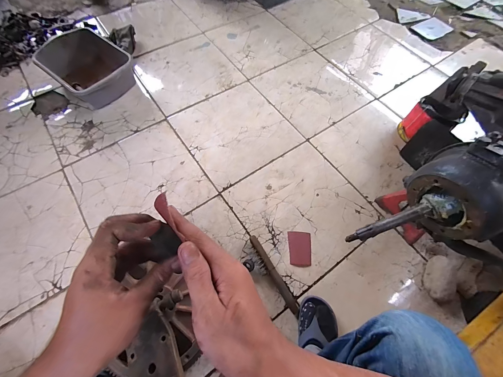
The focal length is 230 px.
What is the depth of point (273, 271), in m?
0.669
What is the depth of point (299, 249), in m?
0.736
